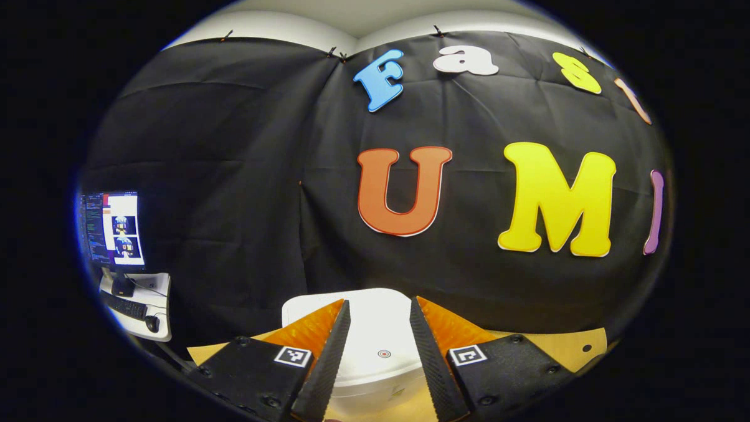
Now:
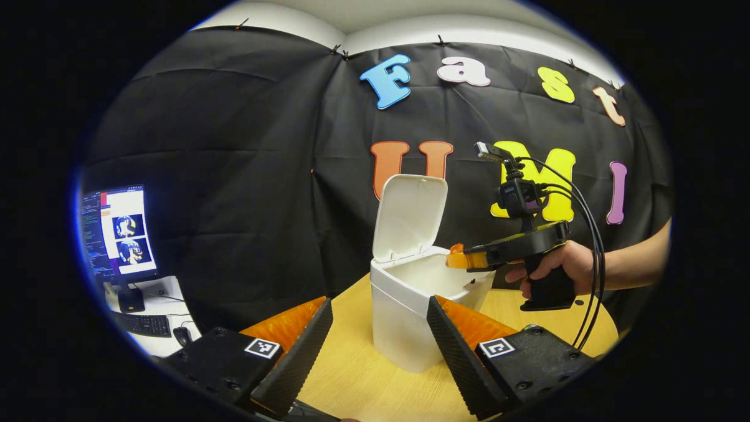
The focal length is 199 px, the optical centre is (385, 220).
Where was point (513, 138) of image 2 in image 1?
[532, 138]
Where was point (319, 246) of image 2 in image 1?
[306, 262]
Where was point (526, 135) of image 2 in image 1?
[550, 134]
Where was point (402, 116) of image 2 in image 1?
[393, 119]
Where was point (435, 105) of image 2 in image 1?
[431, 103]
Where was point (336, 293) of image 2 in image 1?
hidden
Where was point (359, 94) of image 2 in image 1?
[352, 97]
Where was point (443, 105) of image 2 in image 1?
[441, 102]
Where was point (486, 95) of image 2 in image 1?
[494, 85]
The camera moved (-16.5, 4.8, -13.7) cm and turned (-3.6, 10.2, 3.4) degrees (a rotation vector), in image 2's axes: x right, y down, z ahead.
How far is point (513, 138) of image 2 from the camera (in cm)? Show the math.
In image 1: (532, 138)
Lens distortion: too large to triangulate
Depth by eye ≈ 54.8 cm
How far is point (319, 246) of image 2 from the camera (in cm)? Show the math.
In image 1: (306, 262)
Lens distortion: too large to triangulate
Depth by eye ≈ 87.8 cm
